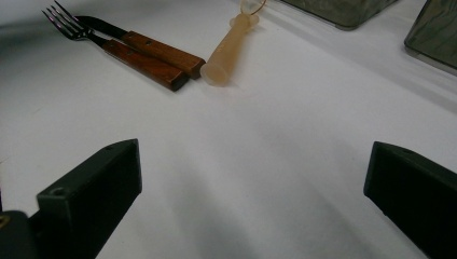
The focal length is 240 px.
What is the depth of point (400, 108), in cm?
13.8
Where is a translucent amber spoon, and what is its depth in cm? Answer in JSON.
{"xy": [216, 70], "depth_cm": 16.2}
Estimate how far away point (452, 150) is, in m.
0.118
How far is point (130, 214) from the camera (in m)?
0.123
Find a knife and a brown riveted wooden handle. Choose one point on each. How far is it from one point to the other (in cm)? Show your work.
Knife: pixel (181, 59), depth ≈ 17.5 cm
Brown riveted wooden handle: pixel (151, 67), depth ≈ 17.8 cm
Offset in the image plane ≈ 2.4 cm
Depth offset = 17.8 − 17.5 = 0.3 cm
Distance = √(offset in the image plane² + depth offset²) = √(2.4² + 0.3²) = 2.4 cm
